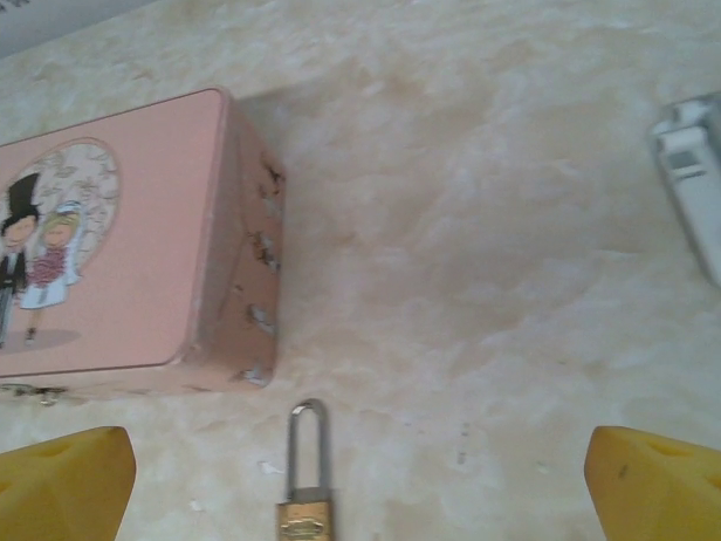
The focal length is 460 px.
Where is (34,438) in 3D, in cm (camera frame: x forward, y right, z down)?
(33.0, -23.9, 12.3)

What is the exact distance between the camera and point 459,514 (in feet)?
0.761

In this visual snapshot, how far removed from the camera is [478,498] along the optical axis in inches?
9.16

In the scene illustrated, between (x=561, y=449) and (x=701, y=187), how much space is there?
15.9cm

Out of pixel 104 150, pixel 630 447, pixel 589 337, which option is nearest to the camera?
pixel 630 447

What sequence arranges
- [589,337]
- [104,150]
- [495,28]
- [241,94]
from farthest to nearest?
[241,94], [495,28], [104,150], [589,337]

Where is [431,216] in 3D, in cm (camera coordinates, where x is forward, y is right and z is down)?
(30.4, 4.6, -3.6)

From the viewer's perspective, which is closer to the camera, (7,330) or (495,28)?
(7,330)

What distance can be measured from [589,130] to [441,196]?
101 mm

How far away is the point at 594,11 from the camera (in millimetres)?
328

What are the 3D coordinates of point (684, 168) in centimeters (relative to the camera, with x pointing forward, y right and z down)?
(25.4, 17.9, -5.7)

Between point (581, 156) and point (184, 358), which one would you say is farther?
point (581, 156)

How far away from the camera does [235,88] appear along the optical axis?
1.353 ft

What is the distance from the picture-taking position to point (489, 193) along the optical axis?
297mm

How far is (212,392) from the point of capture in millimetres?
301

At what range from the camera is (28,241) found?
0.284 metres

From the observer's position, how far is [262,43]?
426mm

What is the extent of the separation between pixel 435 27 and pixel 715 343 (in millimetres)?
294

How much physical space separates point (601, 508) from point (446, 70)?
325 millimetres

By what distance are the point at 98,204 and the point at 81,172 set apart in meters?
0.036

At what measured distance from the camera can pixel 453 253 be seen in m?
0.289

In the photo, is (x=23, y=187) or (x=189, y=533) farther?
(x=23, y=187)

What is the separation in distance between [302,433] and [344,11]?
1.165 ft
